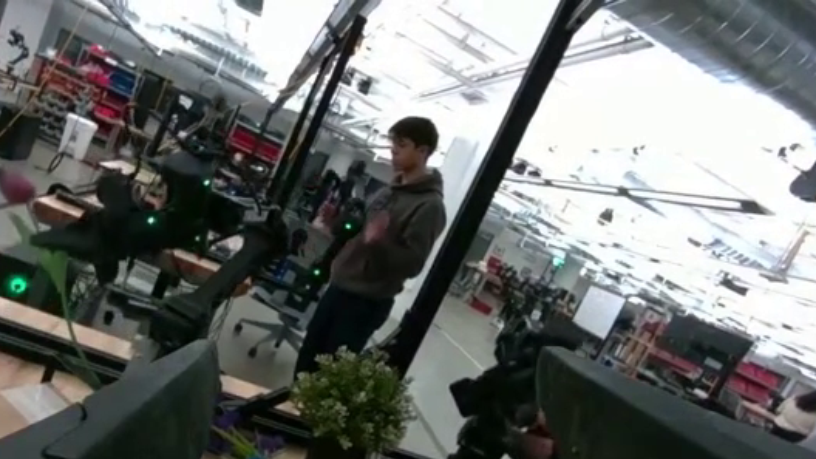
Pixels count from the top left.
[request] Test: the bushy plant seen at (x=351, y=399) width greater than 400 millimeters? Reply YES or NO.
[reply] NO
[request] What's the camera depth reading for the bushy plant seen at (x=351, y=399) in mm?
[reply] 747
